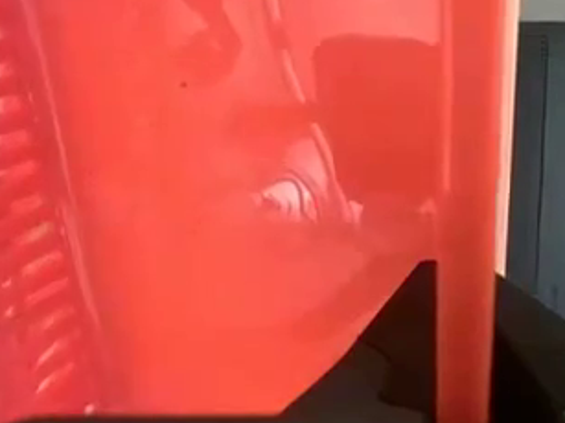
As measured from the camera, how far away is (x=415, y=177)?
16.9 cm

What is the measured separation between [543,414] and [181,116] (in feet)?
0.451

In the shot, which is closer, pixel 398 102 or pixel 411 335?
pixel 411 335

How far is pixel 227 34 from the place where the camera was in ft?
0.546

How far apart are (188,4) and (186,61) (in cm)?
1.5

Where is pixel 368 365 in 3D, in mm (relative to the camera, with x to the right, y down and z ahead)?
(10, 17, 67)

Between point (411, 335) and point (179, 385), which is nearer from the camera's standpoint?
point (411, 335)

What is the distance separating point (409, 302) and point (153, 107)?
0.114 meters

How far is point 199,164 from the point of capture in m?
0.178

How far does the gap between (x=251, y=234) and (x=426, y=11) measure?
0.266 ft

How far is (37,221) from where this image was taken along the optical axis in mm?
186

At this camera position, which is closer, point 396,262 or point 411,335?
point 411,335

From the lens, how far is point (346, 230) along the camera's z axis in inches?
6.97

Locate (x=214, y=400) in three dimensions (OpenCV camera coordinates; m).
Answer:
(-0.021, 0.060, 0.196)

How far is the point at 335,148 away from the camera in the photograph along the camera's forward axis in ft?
0.560

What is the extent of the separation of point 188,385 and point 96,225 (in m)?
0.058

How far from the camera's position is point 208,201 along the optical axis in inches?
7.11

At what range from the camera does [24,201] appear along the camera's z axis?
0.183 meters

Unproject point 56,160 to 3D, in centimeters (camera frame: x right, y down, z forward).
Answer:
(-6.4, -1.5, 18.7)

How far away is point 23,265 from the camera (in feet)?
0.603

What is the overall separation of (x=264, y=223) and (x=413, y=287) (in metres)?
0.093
